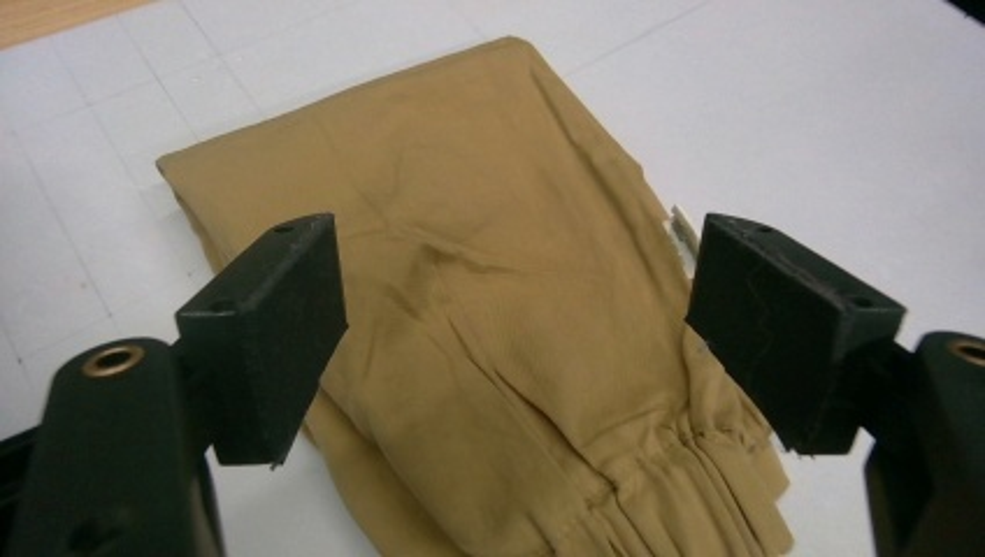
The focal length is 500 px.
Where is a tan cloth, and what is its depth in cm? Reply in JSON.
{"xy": [535, 425], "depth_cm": 15.6}
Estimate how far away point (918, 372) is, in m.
0.064
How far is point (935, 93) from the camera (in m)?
0.290
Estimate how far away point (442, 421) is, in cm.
15.0
